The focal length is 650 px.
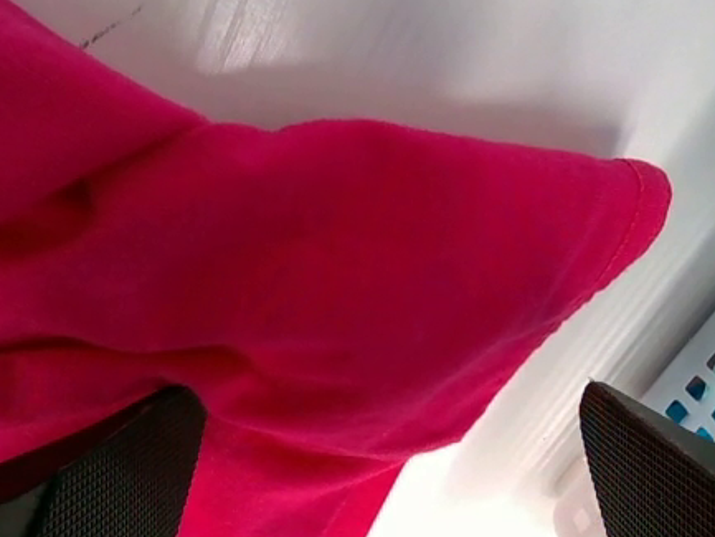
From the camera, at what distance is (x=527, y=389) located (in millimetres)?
203

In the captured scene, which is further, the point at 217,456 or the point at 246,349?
the point at 217,456

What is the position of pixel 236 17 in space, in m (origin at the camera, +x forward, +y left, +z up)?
(0.114, 0.020, 0.042)

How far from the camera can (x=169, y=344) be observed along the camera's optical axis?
0.129 m

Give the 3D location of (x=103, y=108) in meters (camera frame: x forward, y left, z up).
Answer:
(0.107, 0.041, 0.025)

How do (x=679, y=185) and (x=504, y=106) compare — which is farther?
(x=679, y=185)

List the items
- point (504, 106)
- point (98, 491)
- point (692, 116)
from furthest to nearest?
1. point (692, 116)
2. point (504, 106)
3. point (98, 491)

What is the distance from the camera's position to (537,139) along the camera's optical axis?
15.1cm

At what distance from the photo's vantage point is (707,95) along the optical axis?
164 mm

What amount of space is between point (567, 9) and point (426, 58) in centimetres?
3.3

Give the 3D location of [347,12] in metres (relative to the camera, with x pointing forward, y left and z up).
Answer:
(0.120, 0.002, 0.046)

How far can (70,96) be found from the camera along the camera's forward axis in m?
0.105

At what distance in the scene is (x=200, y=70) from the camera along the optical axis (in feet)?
0.381

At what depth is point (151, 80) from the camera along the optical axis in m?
0.114

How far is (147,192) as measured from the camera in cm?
11.5

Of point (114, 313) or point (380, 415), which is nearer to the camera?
point (114, 313)

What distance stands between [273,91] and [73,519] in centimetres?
7.9

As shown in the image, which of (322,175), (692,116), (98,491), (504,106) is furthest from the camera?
(692,116)

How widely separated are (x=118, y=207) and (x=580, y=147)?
10.7 cm

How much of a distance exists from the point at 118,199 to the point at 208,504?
0.085 meters

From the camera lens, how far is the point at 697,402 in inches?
7.71

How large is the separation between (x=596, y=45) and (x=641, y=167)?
0.098ft

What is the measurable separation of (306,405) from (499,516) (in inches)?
5.30
